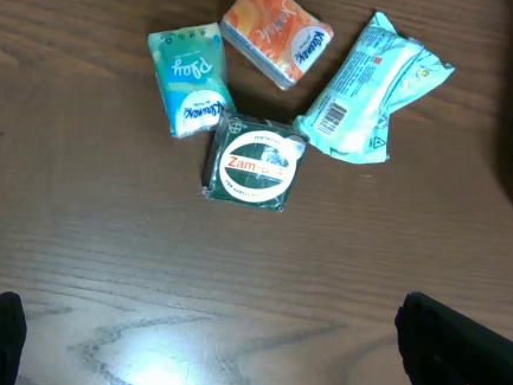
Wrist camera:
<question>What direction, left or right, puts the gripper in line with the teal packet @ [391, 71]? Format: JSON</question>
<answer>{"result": "right"}</answer>
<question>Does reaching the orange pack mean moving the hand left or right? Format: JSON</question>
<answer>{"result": "right"}</answer>
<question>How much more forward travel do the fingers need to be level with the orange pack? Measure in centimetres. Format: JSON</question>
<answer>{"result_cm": 23.0}</answer>
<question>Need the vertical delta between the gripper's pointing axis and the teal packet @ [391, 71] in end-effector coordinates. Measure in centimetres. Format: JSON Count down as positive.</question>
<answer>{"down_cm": -1.8}</answer>
